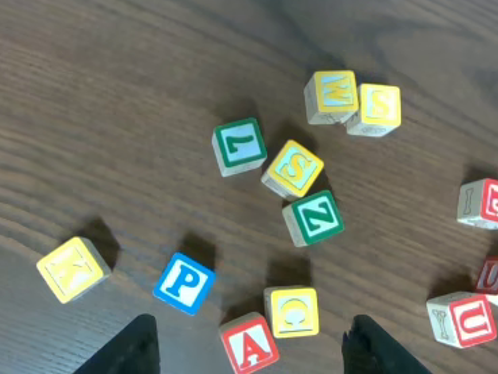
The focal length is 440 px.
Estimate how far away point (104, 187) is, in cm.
30.9
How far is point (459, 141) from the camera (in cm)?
35.2
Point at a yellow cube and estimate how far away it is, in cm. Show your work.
Position in the image: (294, 169)
Endpoints: (275, 159), (311, 185)
Apparent span = √((311 − 275)² + (185 − 159)²) = 44 px
True span ≈ 3.0 cm
Distance from the camera = focal length × true span / apparent span = 440 × 3.0 / 44 = 30.0 cm
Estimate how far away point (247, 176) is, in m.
0.32
